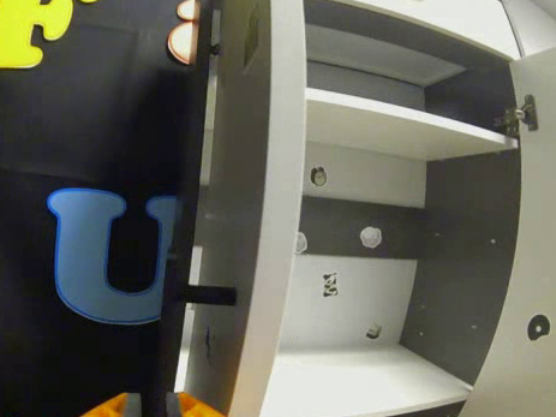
Could you estimate how far point 426,286 is from the camera? [millimetres] Just the number.
770
Depth reading at point 233,349? [millimetres] Just the number.
158
is point 381,140 behind point 430,214 depth-wise
No.
What depth would a depth sensor at the camera report for point 190,33? [millimetres] Just the number.
772
